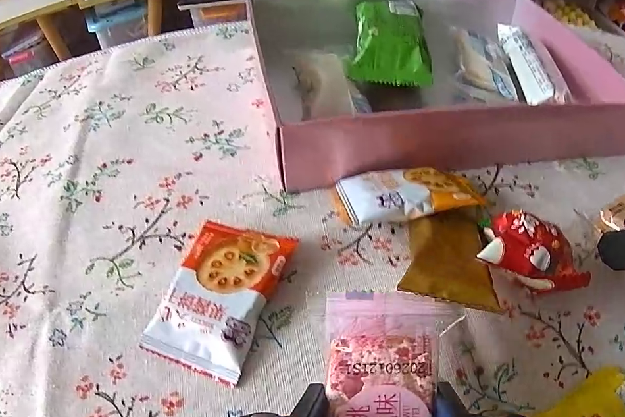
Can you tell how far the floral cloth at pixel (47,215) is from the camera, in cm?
approx. 24.8 cm

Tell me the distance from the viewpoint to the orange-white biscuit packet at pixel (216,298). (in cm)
approx. 20.9 cm

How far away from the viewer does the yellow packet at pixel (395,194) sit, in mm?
approx. 245 mm

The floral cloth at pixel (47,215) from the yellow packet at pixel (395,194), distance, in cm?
approx. 21.0 cm

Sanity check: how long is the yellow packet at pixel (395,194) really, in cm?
approx. 7.4 cm

